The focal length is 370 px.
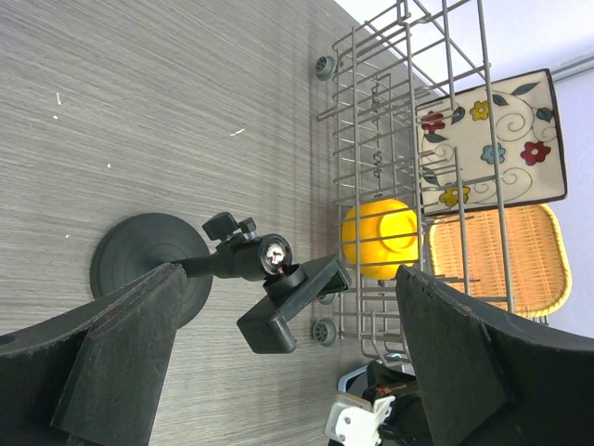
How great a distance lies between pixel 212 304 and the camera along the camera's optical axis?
0.380 meters

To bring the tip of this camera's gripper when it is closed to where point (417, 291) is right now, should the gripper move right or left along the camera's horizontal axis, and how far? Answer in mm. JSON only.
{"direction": "right", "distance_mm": 44}

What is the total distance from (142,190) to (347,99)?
39.3 centimetres

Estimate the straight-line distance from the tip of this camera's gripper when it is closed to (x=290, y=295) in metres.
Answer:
0.059

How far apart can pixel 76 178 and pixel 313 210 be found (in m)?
0.292

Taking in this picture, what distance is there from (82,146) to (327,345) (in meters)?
0.345

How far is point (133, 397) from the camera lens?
0.329 feet

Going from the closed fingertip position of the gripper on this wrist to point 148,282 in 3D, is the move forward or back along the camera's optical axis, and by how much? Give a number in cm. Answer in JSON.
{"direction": "back", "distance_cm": 3.3}

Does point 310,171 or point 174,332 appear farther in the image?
point 310,171

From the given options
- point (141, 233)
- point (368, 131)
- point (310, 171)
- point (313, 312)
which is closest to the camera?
point (141, 233)

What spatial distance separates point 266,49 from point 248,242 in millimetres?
376

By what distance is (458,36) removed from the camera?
0.782 metres

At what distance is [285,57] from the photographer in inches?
20.66

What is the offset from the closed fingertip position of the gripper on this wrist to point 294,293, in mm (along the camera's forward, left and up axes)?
(57, -2, -20)

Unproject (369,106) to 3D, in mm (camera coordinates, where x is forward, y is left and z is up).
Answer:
(655, -130, 213)

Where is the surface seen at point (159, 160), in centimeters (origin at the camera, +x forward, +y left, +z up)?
(36.6, 14.0, 6.5)

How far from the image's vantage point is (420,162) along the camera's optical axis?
0.652m

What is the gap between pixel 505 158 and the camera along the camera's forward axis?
576 mm

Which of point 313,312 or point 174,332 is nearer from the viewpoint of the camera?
point 174,332

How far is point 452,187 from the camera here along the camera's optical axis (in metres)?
0.562

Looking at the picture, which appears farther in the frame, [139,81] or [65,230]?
[139,81]

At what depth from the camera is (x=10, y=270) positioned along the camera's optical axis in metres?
0.269

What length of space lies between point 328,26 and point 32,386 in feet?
2.189

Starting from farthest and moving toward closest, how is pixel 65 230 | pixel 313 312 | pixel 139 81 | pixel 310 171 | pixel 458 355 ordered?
pixel 310 171
pixel 313 312
pixel 139 81
pixel 65 230
pixel 458 355

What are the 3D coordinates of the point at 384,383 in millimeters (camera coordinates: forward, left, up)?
(435, -104, -190)

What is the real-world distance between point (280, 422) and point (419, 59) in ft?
2.697

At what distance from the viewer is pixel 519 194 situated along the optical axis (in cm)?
55.1
